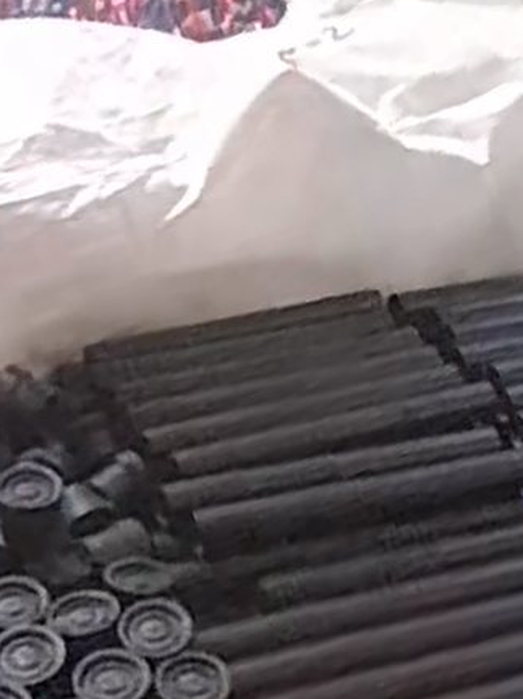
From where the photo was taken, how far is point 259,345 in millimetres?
802

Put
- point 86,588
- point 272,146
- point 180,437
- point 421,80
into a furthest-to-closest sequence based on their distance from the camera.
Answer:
point 421,80, point 272,146, point 180,437, point 86,588

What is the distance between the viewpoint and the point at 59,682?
579 millimetres

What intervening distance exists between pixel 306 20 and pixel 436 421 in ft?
1.215

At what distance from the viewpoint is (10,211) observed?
0.717m

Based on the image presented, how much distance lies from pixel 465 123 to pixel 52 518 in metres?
0.438

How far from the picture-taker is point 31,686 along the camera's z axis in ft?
1.887

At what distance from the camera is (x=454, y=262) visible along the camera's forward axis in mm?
948

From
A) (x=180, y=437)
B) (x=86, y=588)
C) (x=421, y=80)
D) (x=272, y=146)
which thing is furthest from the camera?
(x=421, y=80)

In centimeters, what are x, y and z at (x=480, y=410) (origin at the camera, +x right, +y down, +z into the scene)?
(14.0, 3.8, 78.0)

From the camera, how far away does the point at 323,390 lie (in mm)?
765

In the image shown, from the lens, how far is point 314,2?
101.6 cm

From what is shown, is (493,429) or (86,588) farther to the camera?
(493,429)

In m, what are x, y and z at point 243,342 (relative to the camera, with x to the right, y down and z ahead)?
(-0.012, -0.005, 0.803)

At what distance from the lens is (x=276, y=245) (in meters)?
0.873

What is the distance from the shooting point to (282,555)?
67.6 cm

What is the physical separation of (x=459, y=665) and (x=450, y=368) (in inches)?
9.28

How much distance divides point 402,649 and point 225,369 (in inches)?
8.78

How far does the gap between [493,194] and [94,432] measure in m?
0.368

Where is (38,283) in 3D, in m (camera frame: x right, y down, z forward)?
(-0.142, -0.042, 0.763)

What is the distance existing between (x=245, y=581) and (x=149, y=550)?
0.179 feet

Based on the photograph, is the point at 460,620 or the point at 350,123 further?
the point at 350,123

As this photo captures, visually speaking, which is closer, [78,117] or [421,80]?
[78,117]
